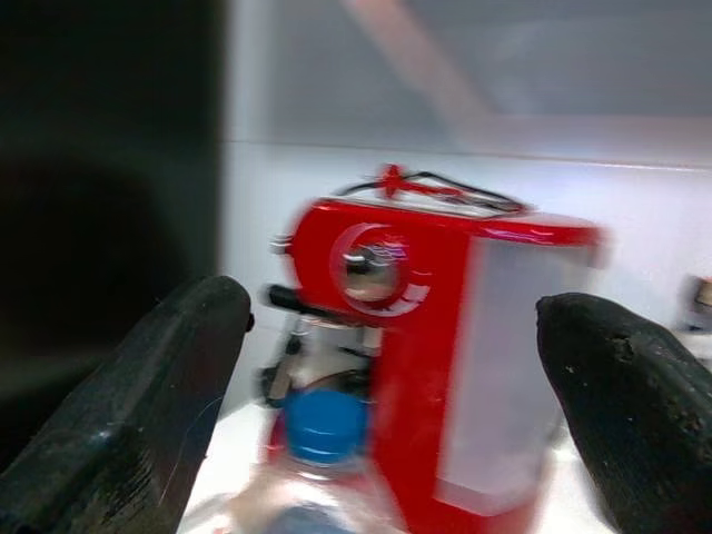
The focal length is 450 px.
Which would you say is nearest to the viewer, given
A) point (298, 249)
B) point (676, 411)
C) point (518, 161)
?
point (676, 411)

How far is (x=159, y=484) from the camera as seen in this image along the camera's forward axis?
6.4 cm

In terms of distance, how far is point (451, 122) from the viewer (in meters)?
0.478

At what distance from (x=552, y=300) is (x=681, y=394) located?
0.035m

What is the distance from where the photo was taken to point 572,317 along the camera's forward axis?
3.33 inches

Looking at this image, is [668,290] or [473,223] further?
[668,290]

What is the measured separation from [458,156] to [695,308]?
0.257 metres

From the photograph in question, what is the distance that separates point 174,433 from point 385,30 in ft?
1.716

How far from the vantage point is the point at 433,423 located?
0.312 metres

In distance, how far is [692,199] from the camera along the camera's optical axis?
38.7cm

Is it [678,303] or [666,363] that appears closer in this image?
[666,363]

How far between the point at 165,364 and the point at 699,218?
0.461 metres

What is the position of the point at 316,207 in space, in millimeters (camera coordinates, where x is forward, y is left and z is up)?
(357, 30, 43)

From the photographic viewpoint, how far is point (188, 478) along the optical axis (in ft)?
0.243

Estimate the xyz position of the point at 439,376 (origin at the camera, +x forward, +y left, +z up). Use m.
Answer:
(0.303, -0.058, -0.077)

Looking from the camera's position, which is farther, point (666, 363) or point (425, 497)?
point (425, 497)

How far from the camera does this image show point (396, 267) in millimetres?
309

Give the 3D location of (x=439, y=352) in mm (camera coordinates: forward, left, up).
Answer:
(300, -57, -60)

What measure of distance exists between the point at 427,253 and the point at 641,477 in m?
0.233

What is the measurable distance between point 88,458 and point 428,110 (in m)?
0.487

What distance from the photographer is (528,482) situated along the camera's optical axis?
333 mm

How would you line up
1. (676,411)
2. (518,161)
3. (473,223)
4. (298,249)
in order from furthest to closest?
(518,161), (298,249), (473,223), (676,411)

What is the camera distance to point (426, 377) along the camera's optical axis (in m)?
0.308
